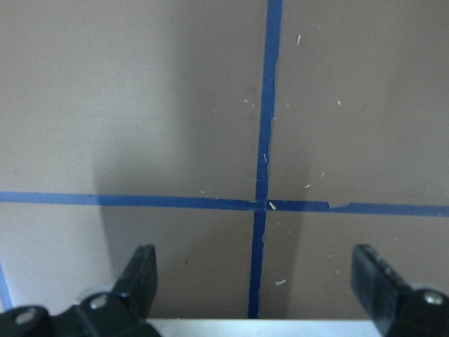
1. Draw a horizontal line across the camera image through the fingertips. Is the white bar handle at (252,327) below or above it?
The white bar handle at (252,327) appears below the fingertips in the camera image.
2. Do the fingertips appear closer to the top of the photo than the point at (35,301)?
Yes.
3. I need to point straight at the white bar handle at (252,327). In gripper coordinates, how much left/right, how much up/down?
Aligning the claw with the white bar handle at (252,327) in the tool frame takes 0.4 centimetres right and 9.7 centimetres down.
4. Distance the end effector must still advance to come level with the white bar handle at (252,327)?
The approach-axis offset between the TCP and the white bar handle at (252,327) is 6.7 centimetres.
